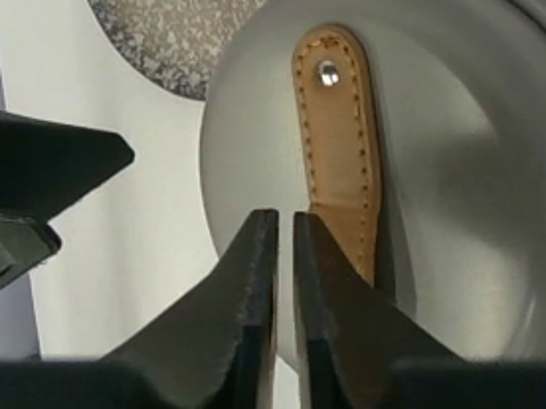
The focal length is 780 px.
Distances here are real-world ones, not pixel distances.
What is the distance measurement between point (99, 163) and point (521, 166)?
212 millimetres

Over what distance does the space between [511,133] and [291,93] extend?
5.3 centimetres

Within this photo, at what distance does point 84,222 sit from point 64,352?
0.557ft

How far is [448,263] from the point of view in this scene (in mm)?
153

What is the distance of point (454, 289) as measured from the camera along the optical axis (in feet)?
0.508

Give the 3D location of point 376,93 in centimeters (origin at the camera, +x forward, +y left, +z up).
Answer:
(15.3, -2.1, 2.2)

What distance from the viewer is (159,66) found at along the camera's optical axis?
19.51 inches

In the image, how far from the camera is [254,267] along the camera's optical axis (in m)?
0.111

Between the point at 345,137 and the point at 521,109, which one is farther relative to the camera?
the point at 345,137

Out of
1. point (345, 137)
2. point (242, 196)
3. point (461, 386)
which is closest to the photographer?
point (461, 386)

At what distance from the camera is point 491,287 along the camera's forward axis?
5.88 inches

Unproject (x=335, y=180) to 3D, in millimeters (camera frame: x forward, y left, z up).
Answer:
(162, -13, 5)

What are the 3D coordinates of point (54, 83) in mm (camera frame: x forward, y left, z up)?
(654, 185, 103)

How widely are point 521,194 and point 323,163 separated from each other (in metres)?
0.042

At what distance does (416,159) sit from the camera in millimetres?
150

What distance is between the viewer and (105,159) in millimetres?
315

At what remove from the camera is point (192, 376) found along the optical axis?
7.6 centimetres

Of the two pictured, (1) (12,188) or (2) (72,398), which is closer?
(2) (72,398)

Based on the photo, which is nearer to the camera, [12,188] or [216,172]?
[216,172]

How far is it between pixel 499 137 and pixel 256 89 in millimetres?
63

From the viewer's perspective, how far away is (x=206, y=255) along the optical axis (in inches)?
21.29

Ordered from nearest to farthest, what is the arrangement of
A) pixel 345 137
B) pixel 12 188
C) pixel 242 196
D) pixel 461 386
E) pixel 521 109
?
pixel 461 386 → pixel 521 109 → pixel 345 137 → pixel 242 196 → pixel 12 188
